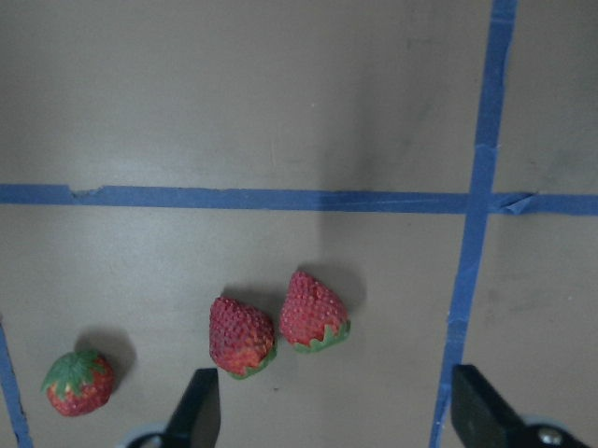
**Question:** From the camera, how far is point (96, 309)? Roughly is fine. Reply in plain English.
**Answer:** Roughly 9 inches from the viewpoint.

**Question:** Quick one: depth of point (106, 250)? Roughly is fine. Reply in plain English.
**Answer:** The camera is 8 inches from point (106, 250).

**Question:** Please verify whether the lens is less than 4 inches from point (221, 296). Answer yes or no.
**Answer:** No.

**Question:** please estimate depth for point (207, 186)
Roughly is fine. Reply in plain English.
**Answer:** That's 8 inches.

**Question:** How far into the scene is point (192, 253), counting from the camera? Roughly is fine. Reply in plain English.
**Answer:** Roughly 8 inches.

